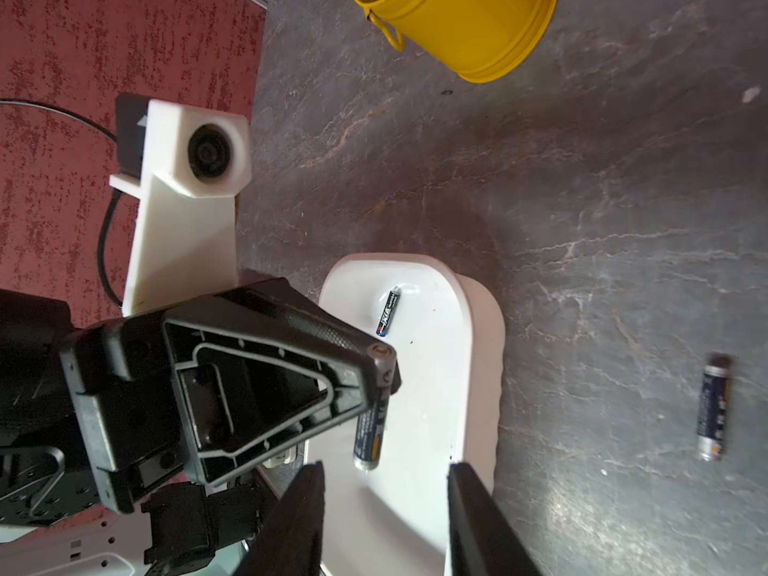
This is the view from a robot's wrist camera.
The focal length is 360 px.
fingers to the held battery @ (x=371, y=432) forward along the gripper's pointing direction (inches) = 1
